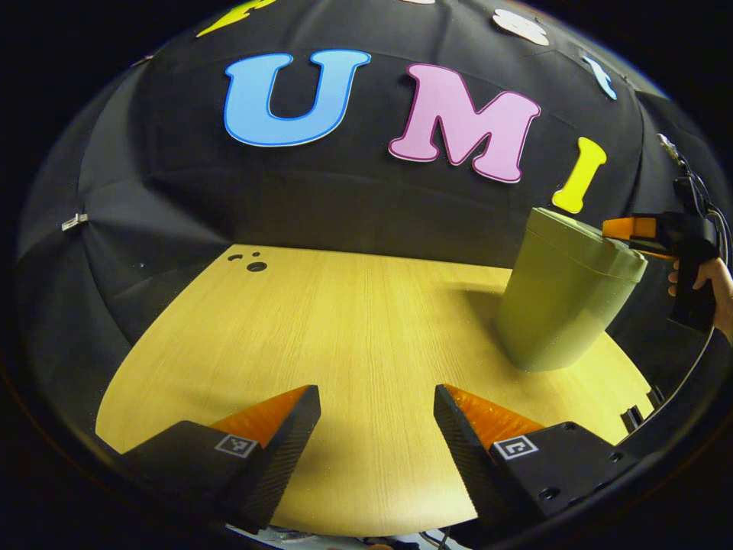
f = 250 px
> How far is the green garbage bin near <560, 305> from where the picture was taken? Answer in a sentence.
That's 11in.
> which of the spot at <271, 239> and the spot at <400, 359> does the camera see from farther away
Answer in a sentence.
My answer is the spot at <271, 239>.
> How far away does the spot at <535, 209> sit from the point where this was shot? Answer in a sentence.
The depth is 13in.
> Which is the more faraway one, the spot at <379, 410> or the wooden counter near <342, 344>? Answer in a sentence.
I think the wooden counter near <342, 344>.
> distance from camera to the spot at <324, 206>? Tell me briefly.
Roughly 24in.
